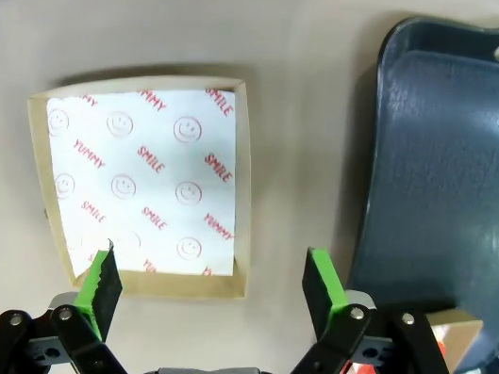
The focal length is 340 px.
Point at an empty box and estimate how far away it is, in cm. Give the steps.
Pixel: (145, 185)
Opposite edges: (41, 187), (249, 187)
Span in the image = 249 - 41 = 208 px
Actual span ≈ 13.5 cm
Distance = focal length * actual span / span in the image = 340 * 13.5 / 208 = 22.1 cm
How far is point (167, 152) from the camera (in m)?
0.22
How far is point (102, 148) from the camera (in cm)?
22.2
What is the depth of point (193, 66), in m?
0.20
